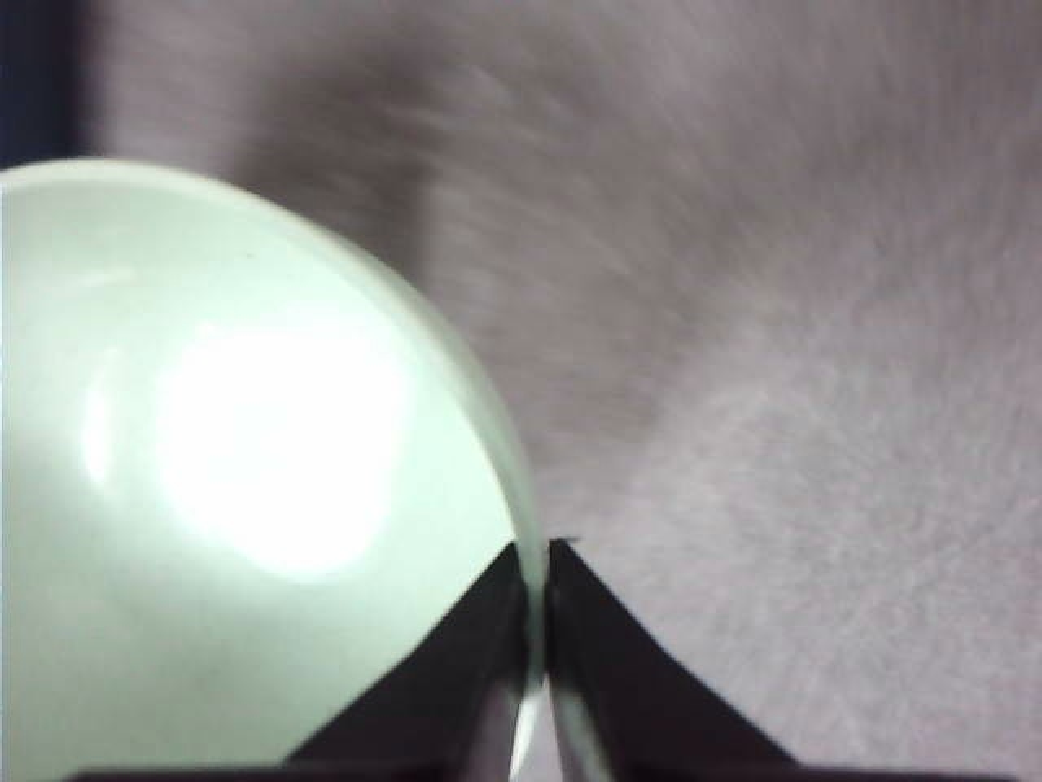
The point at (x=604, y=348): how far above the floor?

about 0.0 cm

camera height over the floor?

about 19.8 cm

